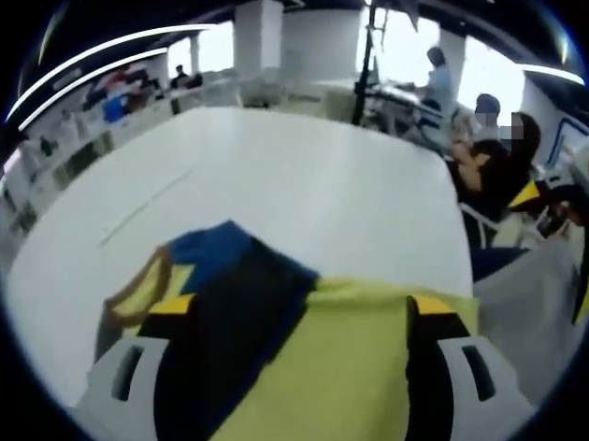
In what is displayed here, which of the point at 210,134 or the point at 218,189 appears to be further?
the point at 210,134

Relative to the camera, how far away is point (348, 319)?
0.184 metres

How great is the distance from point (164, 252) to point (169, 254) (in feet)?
0.037

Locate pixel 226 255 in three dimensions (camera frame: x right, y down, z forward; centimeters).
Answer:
(-8.3, 4.3, 23.2)

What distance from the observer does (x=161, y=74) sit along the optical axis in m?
3.350

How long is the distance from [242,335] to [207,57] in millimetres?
6063

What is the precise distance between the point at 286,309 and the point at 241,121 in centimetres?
64.2

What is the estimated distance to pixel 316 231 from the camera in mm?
273

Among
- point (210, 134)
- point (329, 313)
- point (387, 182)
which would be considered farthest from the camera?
point (210, 134)

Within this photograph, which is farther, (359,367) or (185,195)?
(185,195)

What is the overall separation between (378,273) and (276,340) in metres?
0.143

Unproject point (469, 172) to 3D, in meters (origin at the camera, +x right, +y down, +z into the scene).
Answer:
(0.764, -0.205, 0.596)

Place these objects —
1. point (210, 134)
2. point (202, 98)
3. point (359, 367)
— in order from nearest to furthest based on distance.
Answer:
point (359, 367) → point (210, 134) → point (202, 98)

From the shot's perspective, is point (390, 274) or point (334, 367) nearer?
point (334, 367)

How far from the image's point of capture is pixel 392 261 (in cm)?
23.6

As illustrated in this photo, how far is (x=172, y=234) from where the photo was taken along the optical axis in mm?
261

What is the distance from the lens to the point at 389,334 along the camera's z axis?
166 mm

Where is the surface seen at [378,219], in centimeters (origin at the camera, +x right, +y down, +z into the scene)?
(13.0, -0.2, 29.2)

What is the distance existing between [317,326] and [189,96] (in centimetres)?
260.1

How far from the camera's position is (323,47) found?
10.230ft

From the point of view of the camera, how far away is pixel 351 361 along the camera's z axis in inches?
5.93

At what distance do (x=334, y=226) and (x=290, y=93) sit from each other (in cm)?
497.3

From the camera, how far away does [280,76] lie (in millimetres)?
2923
